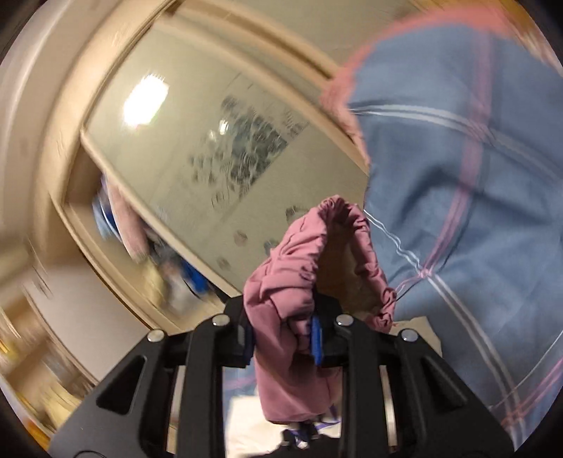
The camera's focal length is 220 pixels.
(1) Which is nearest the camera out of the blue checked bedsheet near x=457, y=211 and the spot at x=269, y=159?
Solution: blue checked bedsheet near x=457, y=211
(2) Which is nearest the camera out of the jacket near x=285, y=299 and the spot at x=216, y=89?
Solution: jacket near x=285, y=299
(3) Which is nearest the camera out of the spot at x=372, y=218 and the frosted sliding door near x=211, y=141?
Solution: spot at x=372, y=218
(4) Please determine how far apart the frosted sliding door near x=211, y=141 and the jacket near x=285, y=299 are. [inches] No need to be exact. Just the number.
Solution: 32
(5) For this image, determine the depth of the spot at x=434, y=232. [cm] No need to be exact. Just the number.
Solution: 31
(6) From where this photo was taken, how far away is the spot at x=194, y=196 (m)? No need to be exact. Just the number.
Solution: 0.82
